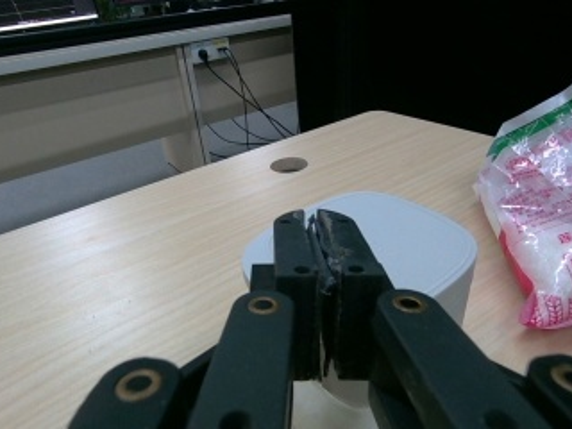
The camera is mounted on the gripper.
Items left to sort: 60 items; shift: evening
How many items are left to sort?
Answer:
There are 60 items left to sort.
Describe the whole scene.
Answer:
A black gripper with its jaws closed is in front of a white, rounded, box-like object on a light wooden table. A plastic bag with pink and green printing lies on the right side of the table. Behind the table are a pale desk, a power outlet and some hanging black cables.
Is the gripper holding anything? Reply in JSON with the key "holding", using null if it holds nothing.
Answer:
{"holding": null}
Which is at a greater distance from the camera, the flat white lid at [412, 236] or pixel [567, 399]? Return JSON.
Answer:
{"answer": "flat white lid at [412, 236]"}
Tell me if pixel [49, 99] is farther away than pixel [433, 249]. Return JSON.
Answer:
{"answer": true}
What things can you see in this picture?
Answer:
I can see a black gripper, a white rounded box-like object, a printed plastic bag, a wooden table with a round hole, a pale desk, a power outlet and black cables.
